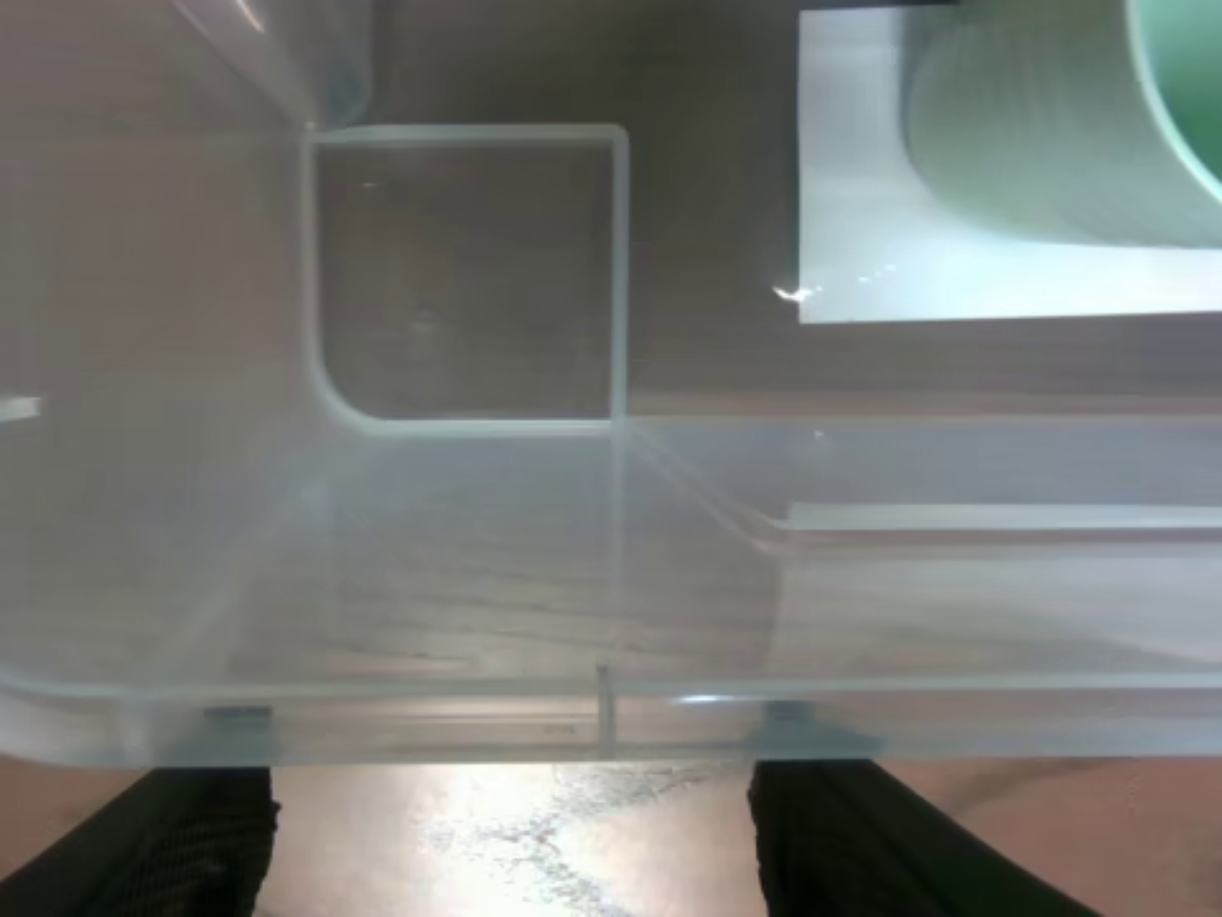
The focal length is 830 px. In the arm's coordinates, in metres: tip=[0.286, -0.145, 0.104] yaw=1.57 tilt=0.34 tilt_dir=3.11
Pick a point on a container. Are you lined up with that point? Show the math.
Container: at (332, 444)
Going straight down, the gripper lands at: (486, 541)
Error right in the image ≈ -0.037 m
Error up in the image ≈ 0.025 m
Image right, in the arm's axes = (cos(yaw), sin(yaw)) = (cos(1.57), sin(1.57)) = (0.001, 1.000)
Image up, in the arm's axes = (-sin(yaw), cos(yaw)) = (-1.000, 0.001)
Move = error right · image right + error up · image up = -0.037 · (0.001, 1.000) + 0.025 · (-1.000, 0.001) = (-0.025, -0.037) m
New position = tip + move = (0.286, -0.145) + (-0.025, -0.037) = (0.261, -0.182) m
Distance to move = √((-0.025)² + (-0.037)²) = 0.045 m
Lined up (within 0.02 m)? 0.045 ≥ 0.02, so no
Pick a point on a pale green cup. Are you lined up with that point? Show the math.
Pale green cup: at (1108, 110)
Going straight down, the gripper lands at: (486, 541)
Error right in the image ≈ 0.086 m
Error up in the image ≈ 0.080 m
Image right, in the arm's axes = (cos(yaw), sin(yaw)) = (cos(1.57), sin(1.57)) = (0.001, 1.000)
Image up, in the arm's axes = (-sin(yaw), cos(yaw)) = (-1.000, 0.001)
Move = error right · image right + error up · image up = 0.086 · (0.001, 1.000) + 0.080 · (-1.000, 0.001) = (-0.080, 0.086) m
New position = tip + move = (0.286, -0.145) + (-0.080, 0.086) = (0.206, -0.059) m
Distance to move = √((-0.080)² + 0.086²) = 0.117 m
Lined up (within 0.02 m)? 0.117 ≥ 0.02, so no
